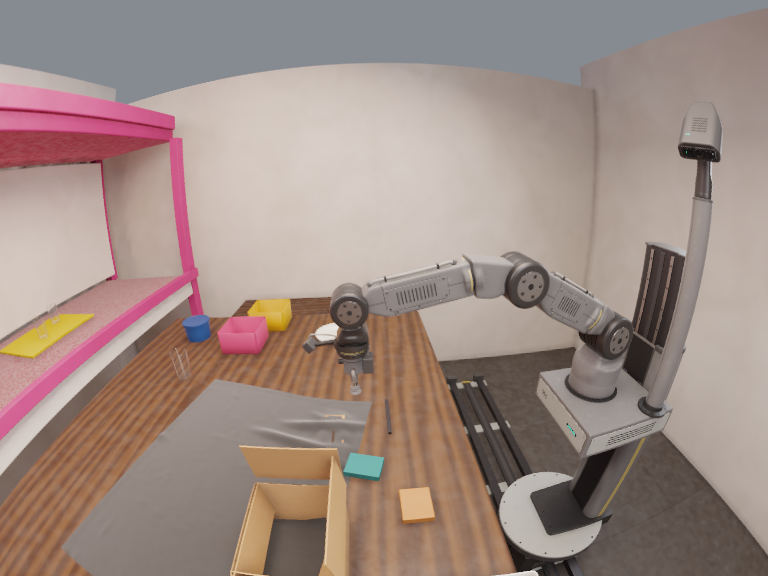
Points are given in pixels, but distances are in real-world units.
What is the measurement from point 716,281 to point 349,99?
2.451m

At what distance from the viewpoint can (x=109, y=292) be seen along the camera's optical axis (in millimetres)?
1680

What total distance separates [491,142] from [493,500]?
2.169m

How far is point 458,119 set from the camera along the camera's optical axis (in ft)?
6.755

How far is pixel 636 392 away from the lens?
73.5 centimetres

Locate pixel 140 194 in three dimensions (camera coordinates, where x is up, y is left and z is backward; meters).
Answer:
(0.710, 1.850, -2.053)

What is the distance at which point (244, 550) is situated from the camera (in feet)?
1.384

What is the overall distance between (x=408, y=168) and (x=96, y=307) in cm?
212.3

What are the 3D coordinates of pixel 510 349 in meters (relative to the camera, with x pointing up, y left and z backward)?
(-0.508, -1.046, -2.647)

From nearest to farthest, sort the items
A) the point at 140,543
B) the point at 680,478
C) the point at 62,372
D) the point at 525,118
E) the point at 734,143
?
the point at 140,543 → the point at 62,372 → the point at 734,143 → the point at 680,478 → the point at 525,118

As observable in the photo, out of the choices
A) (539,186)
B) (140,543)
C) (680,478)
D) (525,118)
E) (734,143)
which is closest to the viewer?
(140,543)

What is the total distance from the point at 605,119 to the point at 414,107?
4.829ft

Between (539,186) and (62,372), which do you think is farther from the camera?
(539,186)

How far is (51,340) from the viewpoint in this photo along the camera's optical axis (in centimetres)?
99.6

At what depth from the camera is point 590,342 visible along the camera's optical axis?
0.743 meters

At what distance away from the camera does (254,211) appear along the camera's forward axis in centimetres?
217.6

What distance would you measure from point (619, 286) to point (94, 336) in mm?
3107

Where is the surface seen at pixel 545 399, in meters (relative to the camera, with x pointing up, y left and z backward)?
(-0.314, -0.454, -0.847)

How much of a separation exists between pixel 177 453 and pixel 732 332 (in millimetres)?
2397

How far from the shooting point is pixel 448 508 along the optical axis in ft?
2.121

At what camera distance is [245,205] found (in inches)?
84.96

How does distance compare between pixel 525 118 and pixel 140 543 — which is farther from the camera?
pixel 525 118

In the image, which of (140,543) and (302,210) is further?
(302,210)
